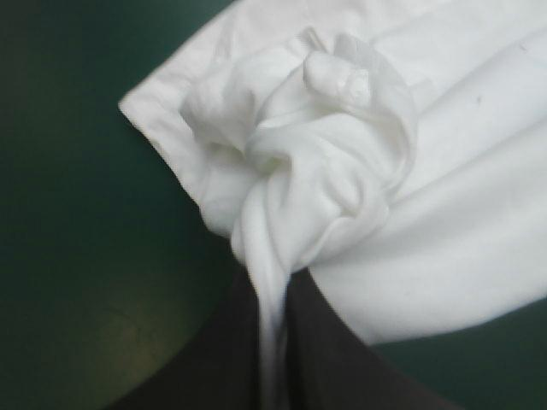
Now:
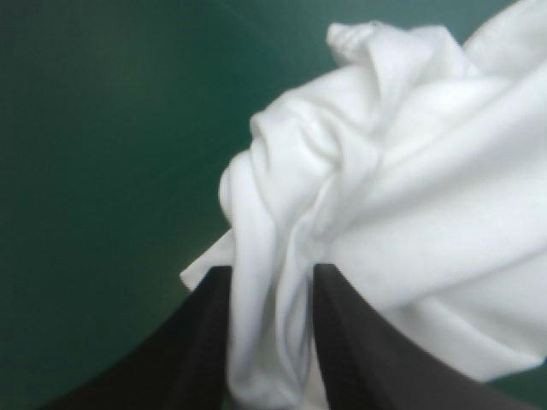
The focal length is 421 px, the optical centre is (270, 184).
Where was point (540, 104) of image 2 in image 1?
out of view
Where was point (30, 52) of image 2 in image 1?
out of view
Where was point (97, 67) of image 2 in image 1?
out of view
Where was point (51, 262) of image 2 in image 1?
[17, 106]
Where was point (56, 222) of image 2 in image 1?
[23, 77]
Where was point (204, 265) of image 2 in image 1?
[136, 94]
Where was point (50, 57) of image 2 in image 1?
out of view
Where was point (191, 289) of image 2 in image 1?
[126, 112]
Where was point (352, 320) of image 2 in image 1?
on the gripper
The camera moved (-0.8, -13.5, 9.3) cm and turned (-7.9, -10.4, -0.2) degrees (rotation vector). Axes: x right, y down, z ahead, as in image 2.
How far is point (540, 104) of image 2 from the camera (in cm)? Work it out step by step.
Same point in image 1: out of view, so can't triangulate
Depth by eye: about 12.4 cm
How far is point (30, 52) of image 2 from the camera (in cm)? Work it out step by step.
Same point in image 1: out of view, so can't triangulate
Depth by eye: about 21.0 cm
